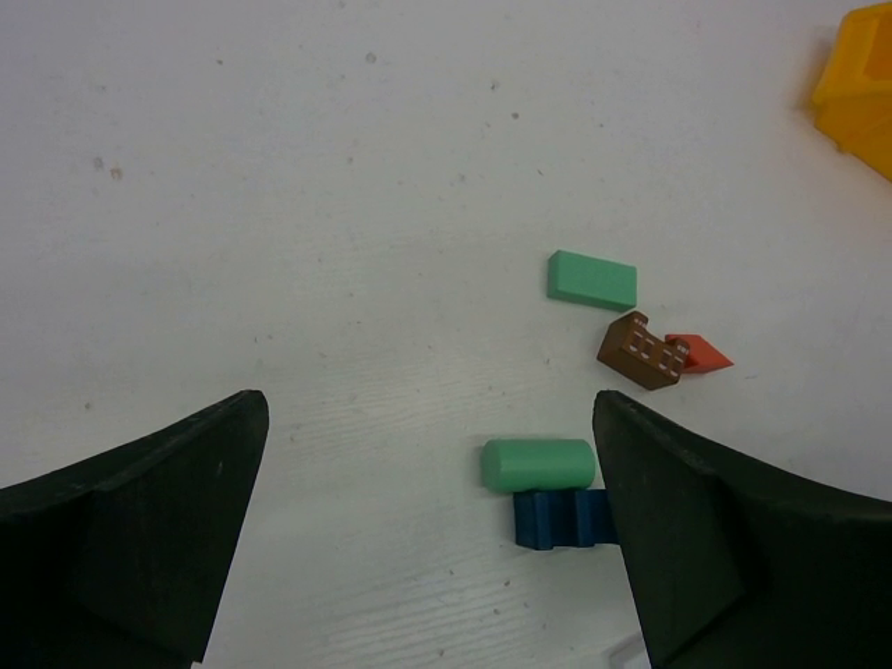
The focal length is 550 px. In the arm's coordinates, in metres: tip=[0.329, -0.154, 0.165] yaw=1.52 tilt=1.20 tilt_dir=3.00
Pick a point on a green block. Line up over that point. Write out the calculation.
Green block: pixel (580, 279)
Spot straight below the gripper: (364, 481)
Offset right in the picture ≈ 0.131 m
Offset up in the picture ≈ 0.130 m
Picture right, in the arm's axes = (cos(yaw), sin(yaw)) = (cos(1.52), sin(1.52)) = (0.051, 0.999)
Picture up, in the arm's axes = (-sin(yaw), cos(yaw)) = (-0.999, 0.051)
Move = offset right × picture right + offset up × picture up = 0.131 × (0.051, 0.999) + 0.130 × (-0.999, 0.051) = (-0.123, 0.137) m
New position = tip + move = (0.329, -0.154) + (-0.123, 0.137) = (0.206, -0.017) m
Length of the move = √((-0.123)² + 0.137²) = 0.184 m
Lined up before moving (within 0.02 m)? 0.184 ≥ 0.02, so no
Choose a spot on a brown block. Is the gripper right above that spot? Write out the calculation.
Brown block: pixel (651, 361)
Spot straight below the gripper: (364, 481)
Offset right in the picture ≈ 0.170 m
Offset up in the picture ≈ 0.073 m
Picture right, in the arm's axes = (cos(yaw), sin(yaw)) = (cos(1.52), sin(1.52)) = (0.051, 0.999)
Picture up, in the arm's axes = (-sin(yaw), cos(yaw)) = (-0.999, 0.051)
Move = offset right × picture right + offset up × picture up = 0.170 × (0.051, 0.999) + 0.073 × (-0.999, 0.051) = (-0.064, 0.174) m
New position = tip + move = (0.329, -0.154) + (-0.064, 0.174) = (0.265, 0.020) m
Length of the move = √((-0.064)² + 0.174²) = 0.185 m
Lined up (within 0.02 m)? 0.185 ≥ 0.02, so no
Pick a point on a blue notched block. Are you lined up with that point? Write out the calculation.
Blue notched block: pixel (552, 519)
Spot straight below the gripper: (364, 481)
Offset right in the picture ≈ 0.101 m
Offset up in the picture ≈ -0.020 m
Picture right, in the arm's axes = (cos(yaw), sin(yaw)) = (cos(1.52), sin(1.52)) = (0.051, 0.999)
Picture up, in the arm's axes = (-sin(yaw), cos(yaw)) = (-0.999, 0.051)
Move = offset right × picture right + offset up × picture up = 0.101 × (0.051, 0.999) + (-0.020) × (-0.999, 0.051) = (0.025, 0.100) m
New position = tip + move = (0.329, -0.154) + (0.025, 0.100) = (0.354, -0.054) m
Length of the move = √(0.025² + 0.100²) = 0.103 m
Lined up (within 0.02 m)? 0.103 ≥ 0.02, so no
